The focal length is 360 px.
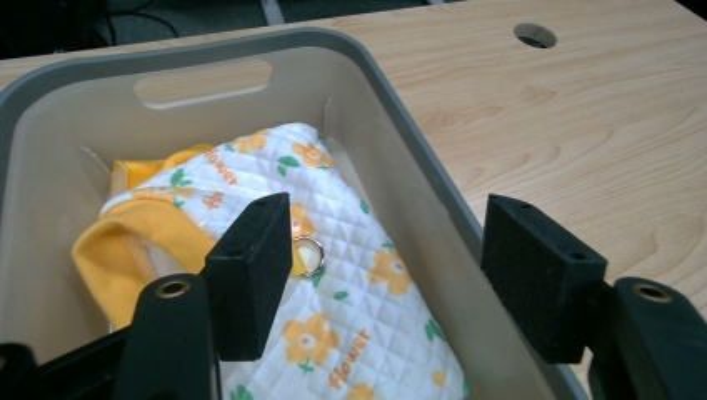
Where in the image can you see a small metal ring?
[310, 254]

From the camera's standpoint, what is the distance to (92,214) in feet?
0.73

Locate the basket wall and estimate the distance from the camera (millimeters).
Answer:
[417,167], 187 millimeters

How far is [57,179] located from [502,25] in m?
0.44

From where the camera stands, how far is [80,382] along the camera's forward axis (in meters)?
0.06

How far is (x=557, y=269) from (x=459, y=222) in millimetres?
93

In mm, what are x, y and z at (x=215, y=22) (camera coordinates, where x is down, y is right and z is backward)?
(-707, -547, -1428)

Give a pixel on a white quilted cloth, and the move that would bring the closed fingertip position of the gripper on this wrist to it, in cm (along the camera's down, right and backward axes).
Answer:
(350, 284), offset (3.9, -1.1, -8.5)

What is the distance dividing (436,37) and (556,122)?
0.15 meters

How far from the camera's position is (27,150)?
17.7cm

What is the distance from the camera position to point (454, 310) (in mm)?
189

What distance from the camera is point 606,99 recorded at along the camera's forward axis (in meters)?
0.36

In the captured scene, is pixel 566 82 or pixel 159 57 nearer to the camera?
pixel 159 57

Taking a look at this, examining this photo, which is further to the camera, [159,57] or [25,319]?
[159,57]

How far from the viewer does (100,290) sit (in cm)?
17.3

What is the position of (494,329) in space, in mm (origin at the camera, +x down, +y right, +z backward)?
(56, 62, -158)

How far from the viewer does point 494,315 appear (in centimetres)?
15.5

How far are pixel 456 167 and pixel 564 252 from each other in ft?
0.75

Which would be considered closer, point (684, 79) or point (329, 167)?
point (329, 167)

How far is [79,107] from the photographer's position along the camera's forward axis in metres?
0.20
